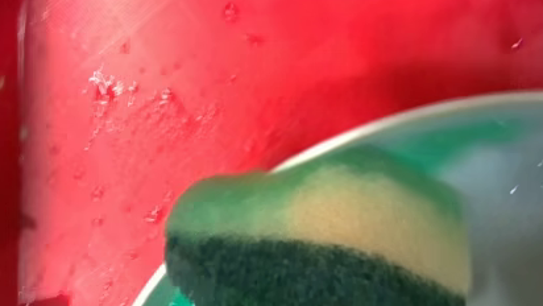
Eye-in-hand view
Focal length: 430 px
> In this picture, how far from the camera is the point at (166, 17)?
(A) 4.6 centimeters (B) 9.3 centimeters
B
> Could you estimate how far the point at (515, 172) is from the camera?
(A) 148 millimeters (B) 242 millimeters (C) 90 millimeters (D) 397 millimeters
C
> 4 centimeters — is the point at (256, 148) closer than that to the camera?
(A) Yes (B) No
B
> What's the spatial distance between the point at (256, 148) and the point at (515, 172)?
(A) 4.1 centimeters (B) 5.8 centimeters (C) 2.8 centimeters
B
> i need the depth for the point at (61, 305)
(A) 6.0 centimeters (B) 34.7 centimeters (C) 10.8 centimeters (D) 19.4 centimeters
C
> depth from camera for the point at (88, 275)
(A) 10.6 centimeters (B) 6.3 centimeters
A
